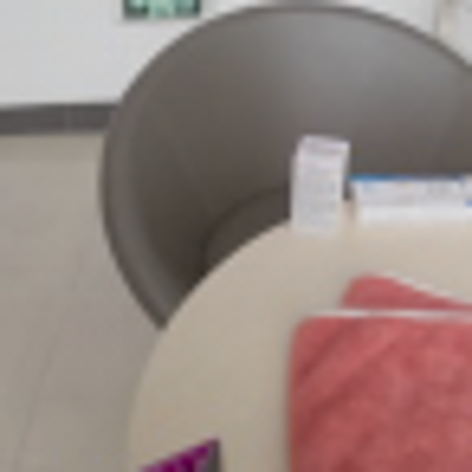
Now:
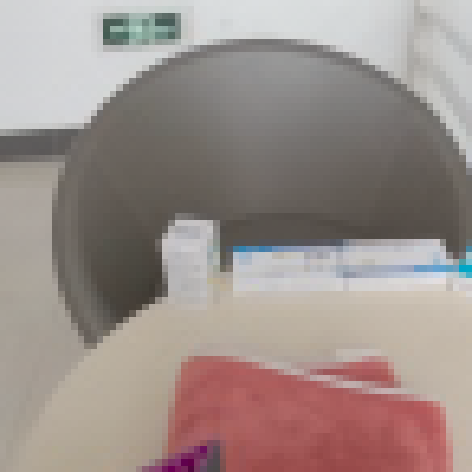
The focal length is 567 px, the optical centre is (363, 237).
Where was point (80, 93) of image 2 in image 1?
[96, 66]
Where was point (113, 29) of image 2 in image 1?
[133, 2]
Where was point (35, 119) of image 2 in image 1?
[47, 93]
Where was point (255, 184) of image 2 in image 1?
hidden
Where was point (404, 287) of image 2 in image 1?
out of view
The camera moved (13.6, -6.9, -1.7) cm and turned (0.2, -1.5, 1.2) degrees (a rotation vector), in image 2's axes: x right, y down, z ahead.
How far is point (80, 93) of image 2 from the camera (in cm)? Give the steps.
Same point in image 1: (96, 66)
Lens distortion: too large to triangulate
Depth ≈ 220.9 cm
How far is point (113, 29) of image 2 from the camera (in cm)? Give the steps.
Same point in image 1: (133, 2)
Lens distortion: too large to triangulate
Depth ≈ 207.0 cm
